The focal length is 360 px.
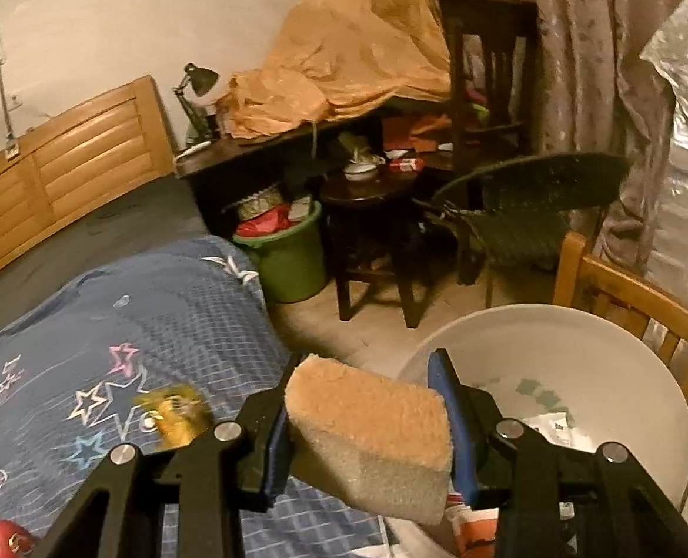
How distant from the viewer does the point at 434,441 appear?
7.9 cm

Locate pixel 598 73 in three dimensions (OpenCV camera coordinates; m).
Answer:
(0.702, -0.582, 0.699)

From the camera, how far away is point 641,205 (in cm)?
72.3

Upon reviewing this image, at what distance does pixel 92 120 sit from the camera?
51.26 inches

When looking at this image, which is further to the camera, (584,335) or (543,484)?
(584,335)

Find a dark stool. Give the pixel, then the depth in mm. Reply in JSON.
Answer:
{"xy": [367, 241], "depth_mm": 1265}

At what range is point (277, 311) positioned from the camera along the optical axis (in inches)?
52.65

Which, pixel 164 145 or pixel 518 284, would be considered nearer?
pixel 518 284

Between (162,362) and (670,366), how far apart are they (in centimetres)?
61.6

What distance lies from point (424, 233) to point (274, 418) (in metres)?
1.416

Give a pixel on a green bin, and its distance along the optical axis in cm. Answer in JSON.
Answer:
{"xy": [291, 258], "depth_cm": 124.7}

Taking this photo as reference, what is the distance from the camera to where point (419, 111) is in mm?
1141

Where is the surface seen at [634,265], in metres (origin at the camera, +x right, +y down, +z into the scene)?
(0.845, -0.037, 0.802)

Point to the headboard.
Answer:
(56, 182)

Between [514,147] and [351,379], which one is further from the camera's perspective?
[514,147]

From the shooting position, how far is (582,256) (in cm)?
37.4

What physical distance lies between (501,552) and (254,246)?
47.81 inches

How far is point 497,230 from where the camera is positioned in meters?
0.920

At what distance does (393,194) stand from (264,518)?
2.761 ft

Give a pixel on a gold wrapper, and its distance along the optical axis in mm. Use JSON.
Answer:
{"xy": [173, 411], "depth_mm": 275}

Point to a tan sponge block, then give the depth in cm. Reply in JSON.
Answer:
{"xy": [367, 434], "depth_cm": 8.3}

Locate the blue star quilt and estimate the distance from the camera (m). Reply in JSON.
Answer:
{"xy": [132, 358], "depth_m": 0.408}

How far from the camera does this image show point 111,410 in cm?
34.1
